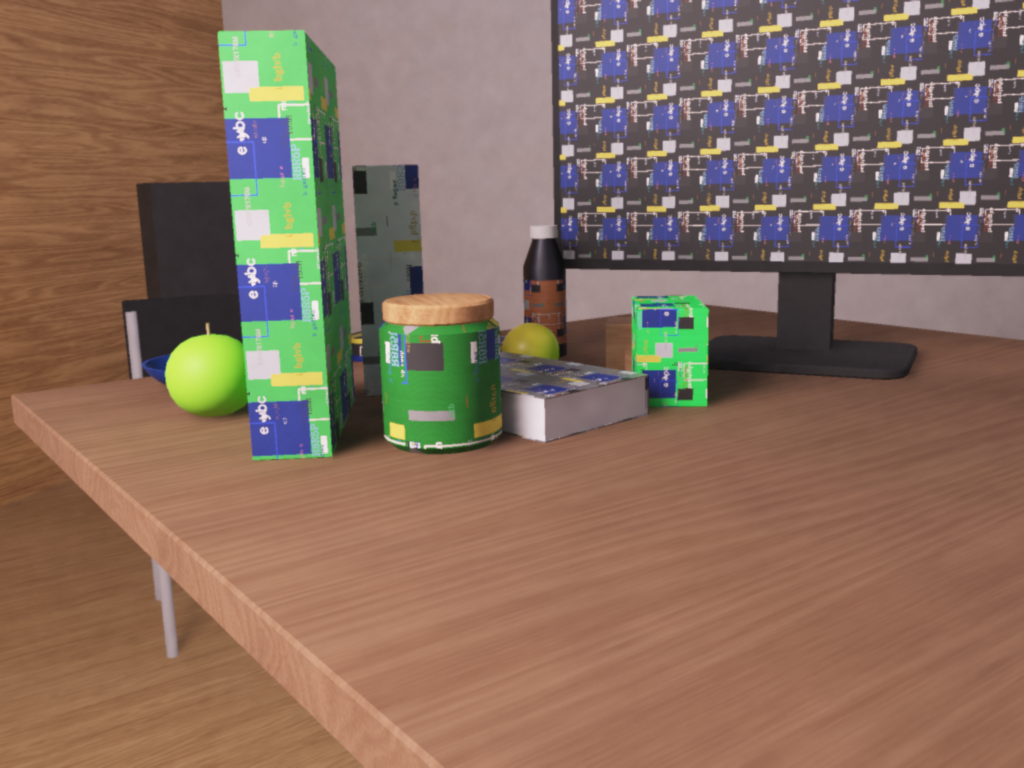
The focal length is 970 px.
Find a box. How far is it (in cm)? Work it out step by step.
Location: (385, 250)
Edge pixels: (359, 281), (422, 277)
Size in the image = sqrt((422 - 359)^2 + (281 - 277)^2) = 63 px
Real size: about 5.7 cm
Distance = focal length * real size / size in the image = 970 * 5.7 / 63 = 87.8 cm
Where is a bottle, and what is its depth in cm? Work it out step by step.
Location: (546, 284)
Edge pixels: (523, 291), (565, 290)
Size in the image = sqrt((565 - 523)^2 + (291 - 290)^2) = 42 px
Real size: about 4.6 cm
Distance = focal length * real size / size in the image = 970 * 4.6 / 42 = 106.2 cm
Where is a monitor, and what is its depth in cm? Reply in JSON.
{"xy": [791, 152], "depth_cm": 99.0}
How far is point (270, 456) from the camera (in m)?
0.698
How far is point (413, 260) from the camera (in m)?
0.883
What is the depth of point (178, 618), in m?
2.627
